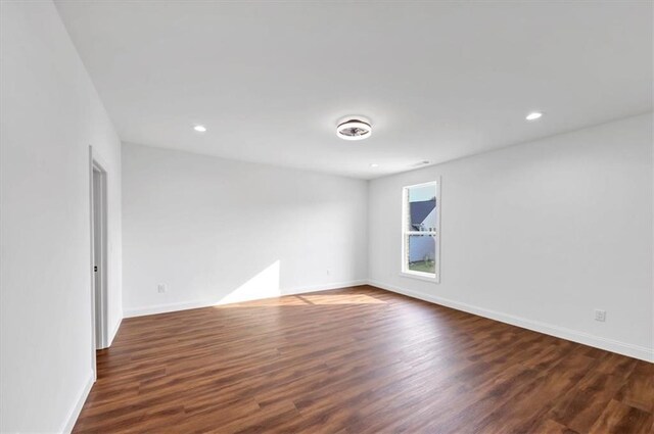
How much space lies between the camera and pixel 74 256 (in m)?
1.84

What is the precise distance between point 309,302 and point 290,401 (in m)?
2.69

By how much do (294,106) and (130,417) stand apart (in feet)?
8.89

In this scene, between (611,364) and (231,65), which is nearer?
(231,65)

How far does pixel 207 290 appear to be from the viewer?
4418mm

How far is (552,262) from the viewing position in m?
3.37

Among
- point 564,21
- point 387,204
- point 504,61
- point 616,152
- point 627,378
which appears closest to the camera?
point 564,21

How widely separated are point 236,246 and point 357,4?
13.2 feet

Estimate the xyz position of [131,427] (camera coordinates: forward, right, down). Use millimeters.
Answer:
(1754, -1247, 1342)

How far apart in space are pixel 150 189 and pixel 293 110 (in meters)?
2.69

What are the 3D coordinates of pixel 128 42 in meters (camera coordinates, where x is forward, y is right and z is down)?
(1.74, -1.26, -1.11)

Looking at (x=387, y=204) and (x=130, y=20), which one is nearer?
(x=130, y=20)

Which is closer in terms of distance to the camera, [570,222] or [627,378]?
[627,378]

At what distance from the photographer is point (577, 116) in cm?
283

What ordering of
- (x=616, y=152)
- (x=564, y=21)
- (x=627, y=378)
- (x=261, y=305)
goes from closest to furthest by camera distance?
(x=564, y=21) → (x=627, y=378) → (x=616, y=152) → (x=261, y=305)

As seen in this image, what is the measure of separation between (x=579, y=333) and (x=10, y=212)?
4.81 metres

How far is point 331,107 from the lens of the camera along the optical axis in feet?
8.63

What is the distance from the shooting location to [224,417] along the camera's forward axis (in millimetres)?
1861

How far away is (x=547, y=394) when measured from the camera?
2.13m

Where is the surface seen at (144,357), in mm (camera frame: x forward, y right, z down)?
(2689, -1783, 1378)

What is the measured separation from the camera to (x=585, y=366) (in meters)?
2.59

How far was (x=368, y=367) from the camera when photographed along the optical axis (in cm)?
255

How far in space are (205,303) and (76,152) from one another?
311 centimetres
